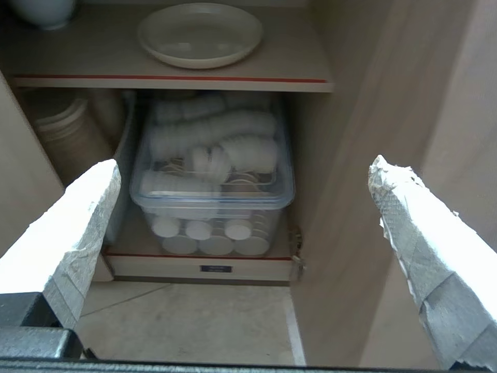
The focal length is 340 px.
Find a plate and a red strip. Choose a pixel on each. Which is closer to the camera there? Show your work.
Plate: pixel (200, 35), depth ≈ 59.2 cm
Red strip: pixel (87, 76), depth ≈ 50.0 cm
Comparison: 50.0 < 59.2
Answer: red strip
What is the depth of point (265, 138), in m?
0.74
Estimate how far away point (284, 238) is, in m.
0.77
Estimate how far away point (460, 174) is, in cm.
23.3
